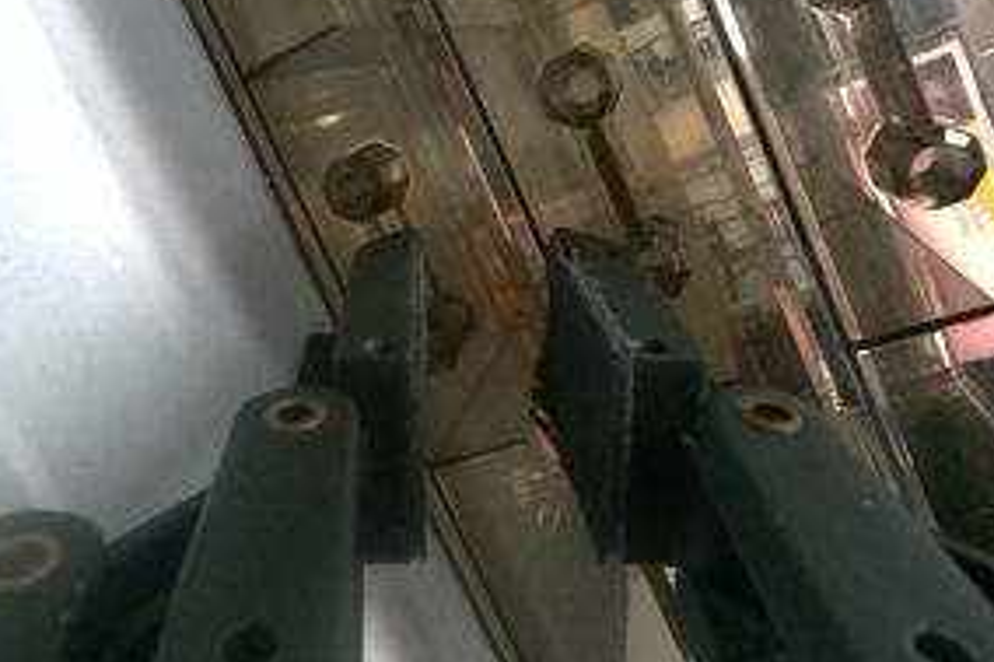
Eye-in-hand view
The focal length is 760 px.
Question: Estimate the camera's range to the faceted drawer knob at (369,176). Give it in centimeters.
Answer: It's 11.3 cm away.

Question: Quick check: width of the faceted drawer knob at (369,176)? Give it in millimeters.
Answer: Probably around 13 mm.

